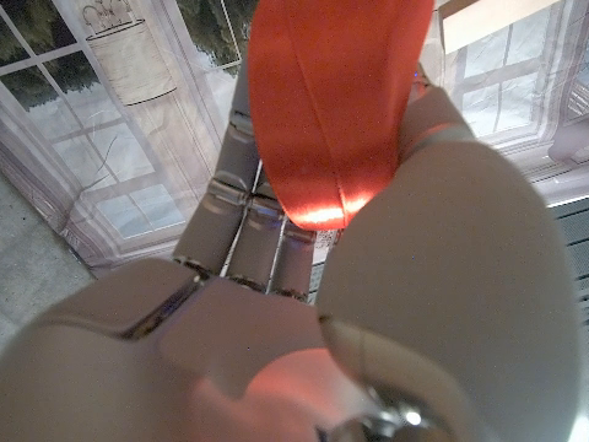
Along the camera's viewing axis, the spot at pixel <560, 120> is 25 inches out.
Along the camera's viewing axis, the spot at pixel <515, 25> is 21 inches out.
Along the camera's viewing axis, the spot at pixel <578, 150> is 27 inches out.
